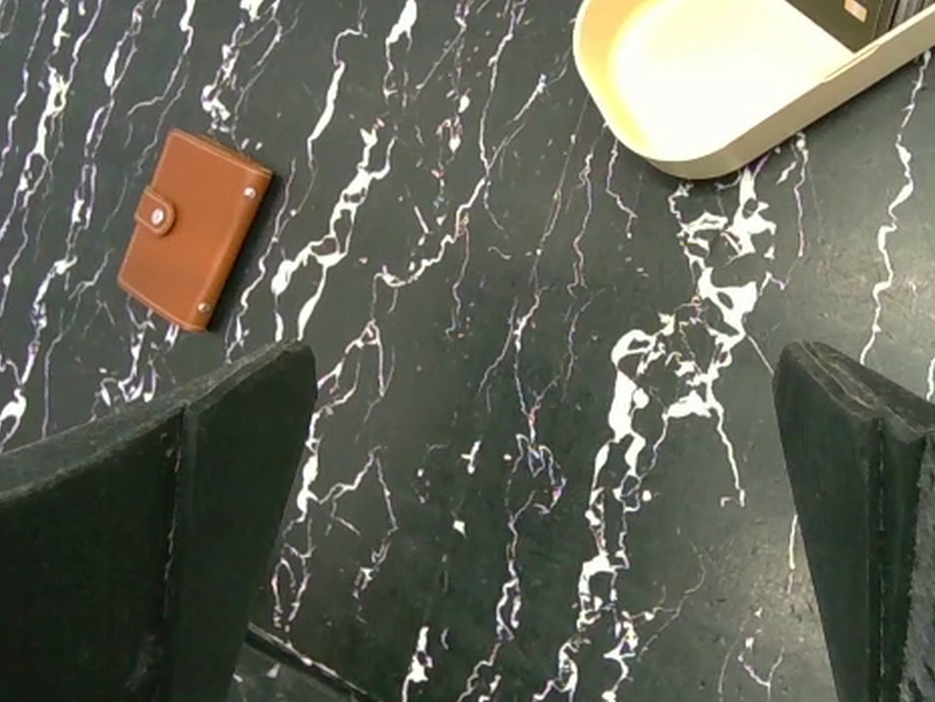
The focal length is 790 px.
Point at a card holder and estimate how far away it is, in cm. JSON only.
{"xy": [198, 206], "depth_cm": 46.7}
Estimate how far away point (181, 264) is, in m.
0.47
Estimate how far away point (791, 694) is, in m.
0.32
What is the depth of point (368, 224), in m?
0.44
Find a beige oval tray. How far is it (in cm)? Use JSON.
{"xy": [702, 67], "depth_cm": 37.1}
